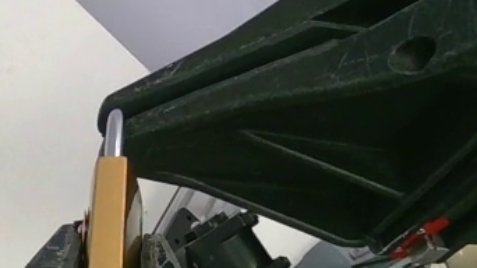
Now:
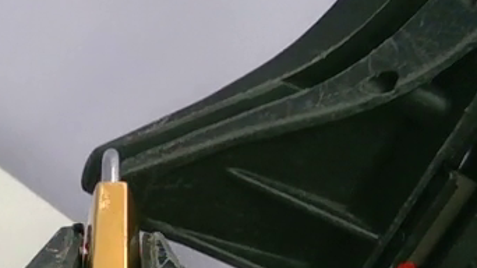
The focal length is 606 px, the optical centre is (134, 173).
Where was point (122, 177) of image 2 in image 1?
moved
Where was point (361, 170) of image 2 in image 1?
moved
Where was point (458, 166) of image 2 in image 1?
moved
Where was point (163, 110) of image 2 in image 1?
out of view
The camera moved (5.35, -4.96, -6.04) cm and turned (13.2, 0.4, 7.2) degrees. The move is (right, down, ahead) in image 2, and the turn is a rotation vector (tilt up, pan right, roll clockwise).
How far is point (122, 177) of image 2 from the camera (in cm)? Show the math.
In image 1: it moved, so can't triangulate
Estimated depth ≈ 15.1 cm
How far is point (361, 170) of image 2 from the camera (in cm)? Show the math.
In image 1: it moved, so can't triangulate
Estimated depth ≈ 15.7 cm
